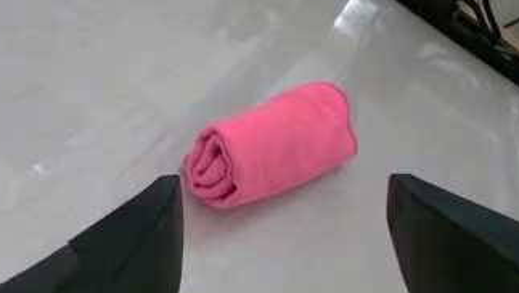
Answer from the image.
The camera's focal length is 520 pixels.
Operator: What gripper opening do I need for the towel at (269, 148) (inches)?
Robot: Side to side, the width of the towel at (269, 148) is about 2.3 in.
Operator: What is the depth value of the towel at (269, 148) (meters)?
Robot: From where the picture was taken, the towel at (269, 148) is about 0.333 m away.
